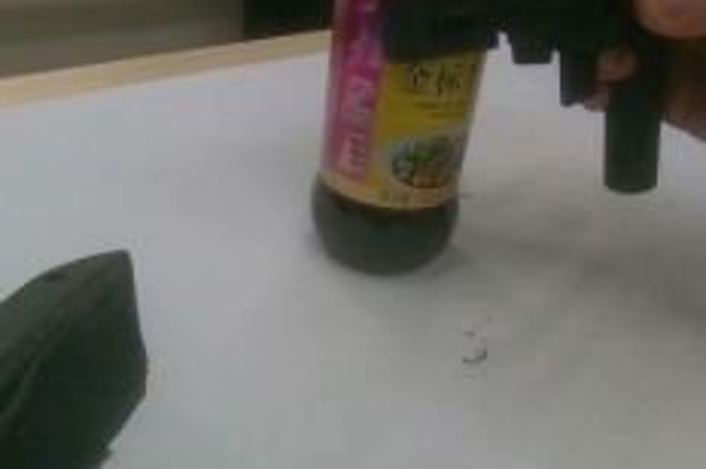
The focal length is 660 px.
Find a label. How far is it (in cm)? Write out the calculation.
Location: (403, 105)
Opposite edges: (333, 68), (475, 85)
Size in pixels = √((475 - 333)² + (85 - 68)²) = 143 px
Physical size ≈ 5.4 cm
Distance = focal length · physical size / size in pixels = 660 · 5.4 / 143 = 24.9 cm
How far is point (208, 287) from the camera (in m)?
0.266
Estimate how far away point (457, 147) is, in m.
0.265
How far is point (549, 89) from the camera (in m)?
0.545
